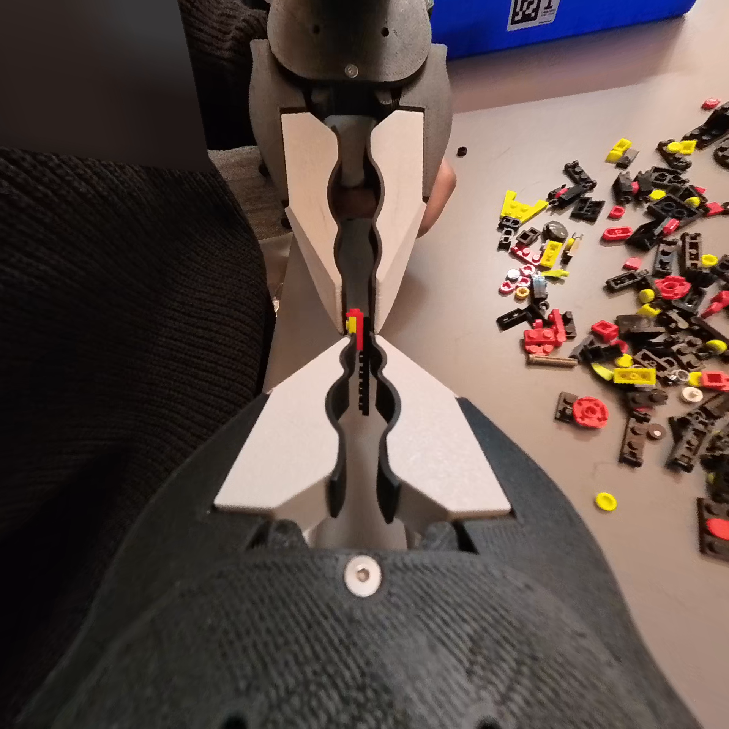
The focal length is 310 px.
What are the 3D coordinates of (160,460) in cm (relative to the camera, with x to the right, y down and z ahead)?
(-11.6, 5.5, 17.4)

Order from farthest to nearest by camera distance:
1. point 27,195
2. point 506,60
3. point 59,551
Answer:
point 506,60 → point 59,551 → point 27,195

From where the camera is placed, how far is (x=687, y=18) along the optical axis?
26.8cm

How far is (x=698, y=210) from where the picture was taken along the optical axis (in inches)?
7.65

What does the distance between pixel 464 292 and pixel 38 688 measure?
31.0 cm

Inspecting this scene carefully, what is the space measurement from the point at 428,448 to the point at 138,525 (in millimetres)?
65

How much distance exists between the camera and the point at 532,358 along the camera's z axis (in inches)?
7.11

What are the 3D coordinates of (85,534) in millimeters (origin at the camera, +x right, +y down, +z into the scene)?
(-140, 86, 154)

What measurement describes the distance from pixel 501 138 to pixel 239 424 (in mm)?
312

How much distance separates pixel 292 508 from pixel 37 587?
0.568 ft

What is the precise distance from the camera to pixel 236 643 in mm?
43

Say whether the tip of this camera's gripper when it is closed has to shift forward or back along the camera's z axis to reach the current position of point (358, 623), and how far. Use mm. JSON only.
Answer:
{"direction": "back", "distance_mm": 108}

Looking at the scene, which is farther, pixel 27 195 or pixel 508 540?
pixel 27 195

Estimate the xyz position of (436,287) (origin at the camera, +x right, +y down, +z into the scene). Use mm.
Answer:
(51, -55, 219)

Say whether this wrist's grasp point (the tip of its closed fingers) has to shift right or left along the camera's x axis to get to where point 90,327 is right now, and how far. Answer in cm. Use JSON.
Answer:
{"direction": "left", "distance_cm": 12.7}

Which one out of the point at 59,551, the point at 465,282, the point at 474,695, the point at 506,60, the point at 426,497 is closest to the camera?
the point at 474,695

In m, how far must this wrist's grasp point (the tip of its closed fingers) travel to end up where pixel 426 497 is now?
0.10

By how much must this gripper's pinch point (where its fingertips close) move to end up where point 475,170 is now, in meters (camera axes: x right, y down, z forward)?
(0.092, -0.146, 0.100)

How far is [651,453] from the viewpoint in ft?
0.51

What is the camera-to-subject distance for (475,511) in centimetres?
6.4

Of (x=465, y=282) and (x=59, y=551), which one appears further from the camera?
(x=465, y=282)

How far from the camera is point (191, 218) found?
19.8 centimetres

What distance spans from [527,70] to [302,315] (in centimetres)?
31.5

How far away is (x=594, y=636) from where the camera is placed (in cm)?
4.4

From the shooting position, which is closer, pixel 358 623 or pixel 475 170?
pixel 358 623

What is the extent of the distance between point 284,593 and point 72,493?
6.38 inches

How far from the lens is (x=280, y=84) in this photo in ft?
0.45
